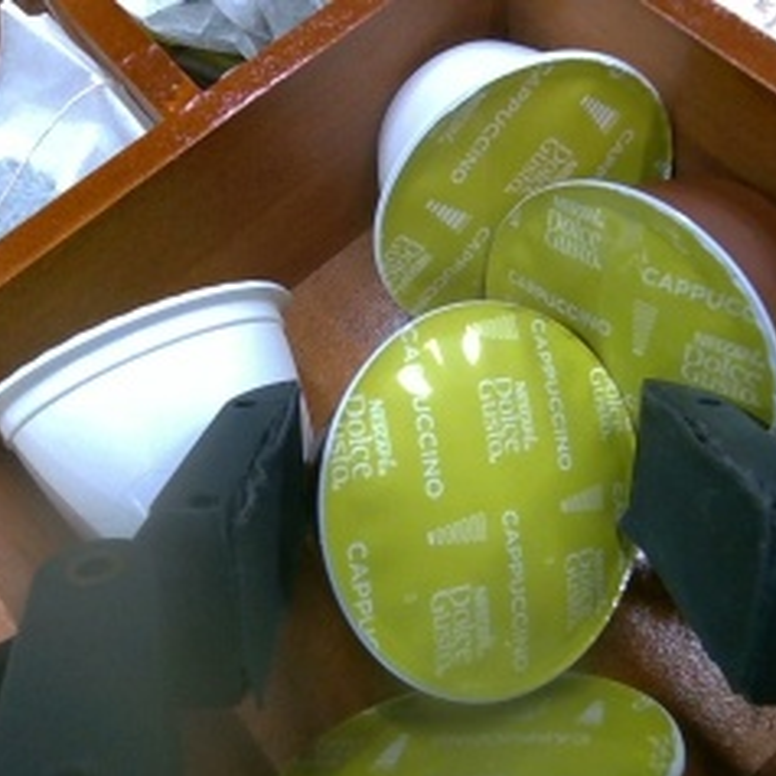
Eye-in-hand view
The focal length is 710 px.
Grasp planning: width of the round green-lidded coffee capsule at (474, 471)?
Approximately 3.8 centimetres.
